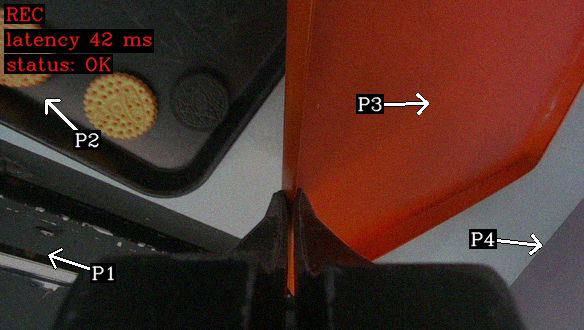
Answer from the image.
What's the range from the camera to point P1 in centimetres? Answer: 24.6
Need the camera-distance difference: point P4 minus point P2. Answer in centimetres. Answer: 24.0
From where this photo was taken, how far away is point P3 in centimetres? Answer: 17.8
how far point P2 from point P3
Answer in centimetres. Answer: 26.1
